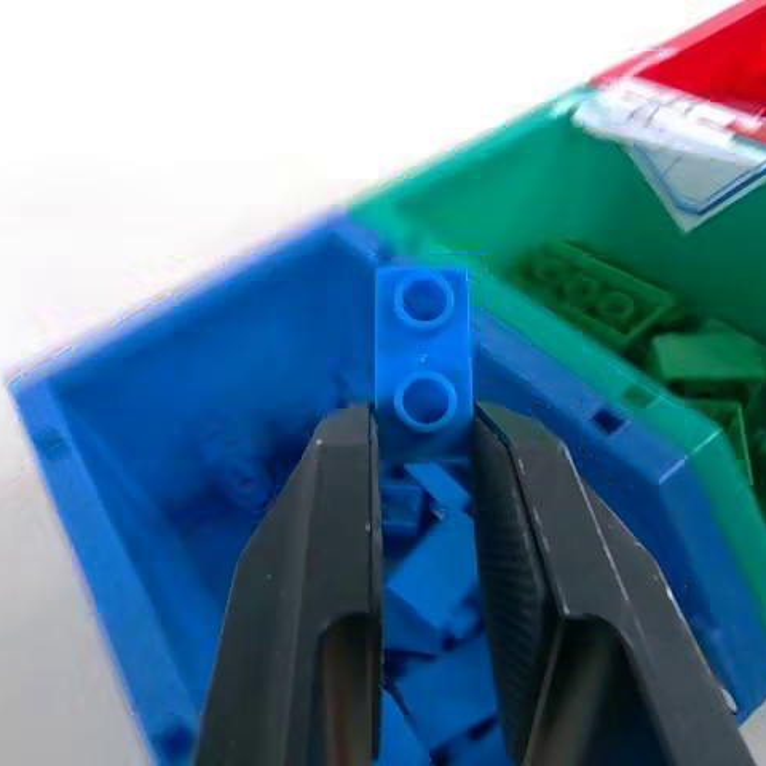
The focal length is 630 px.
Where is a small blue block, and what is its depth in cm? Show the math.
Pixel: (422, 304)
Edges: (423, 268), (423, 458)
Apparent size = 458 - 268 = 190 px
Actual size ≈ 3.0 cm
Distance = focal length × actual size / apparent size = 630 × 3.0 / 190 = 9.9 cm
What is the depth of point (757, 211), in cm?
21.9
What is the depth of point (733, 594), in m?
0.136
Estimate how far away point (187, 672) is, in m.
0.127
